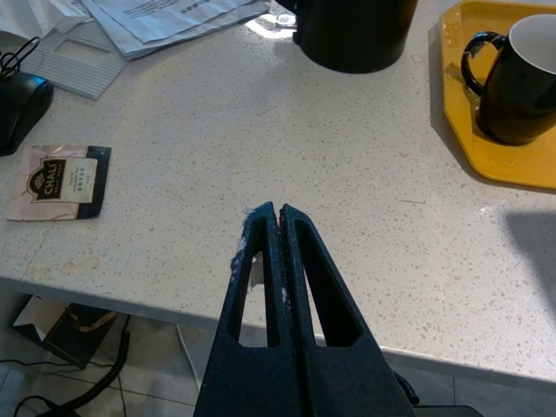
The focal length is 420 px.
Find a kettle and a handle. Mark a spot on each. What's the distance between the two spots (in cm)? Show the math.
Kettle: at (351, 33), depth ≈ 46.5 cm
Handle: at (485, 37), depth ≈ 40.4 cm
Difference in the image plane ≈ 12.2 cm
Depth difference = 46.5 - 40.4 = 6.1 cm
Straight-line distance = sqrt(difference in the image plane^2 + depth difference^2) = sqrt(12.2^2 + 6.1^2) = 13.6 cm
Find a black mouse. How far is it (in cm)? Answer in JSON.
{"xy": [10, 107], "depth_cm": 45.2}
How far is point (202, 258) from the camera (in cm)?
38.0
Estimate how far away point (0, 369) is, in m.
1.260
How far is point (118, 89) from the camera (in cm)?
49.9
